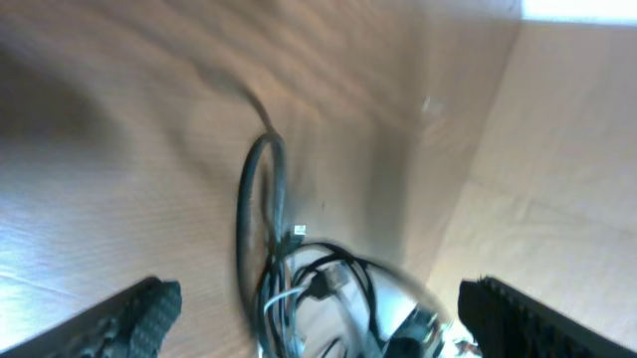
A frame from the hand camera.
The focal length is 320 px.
point-to-point distance the surface at 27,326–the surface at 431,288:
96 centimetres
more distant of the surface at 27,326 / the surface at 309,262:
the surface at 309,262
the surface at 534,101 distance from lens:
78 centimetres
the surface at 333,173 behind the surface at 33,46 (depth):
17 centimetres
depth of the surface at 431,288:
93 centimetres
measured depth of the surface at 329,166:
26 centimetres
the surface at 329,166 / the surface at 534,101 distance:
76 centimetres
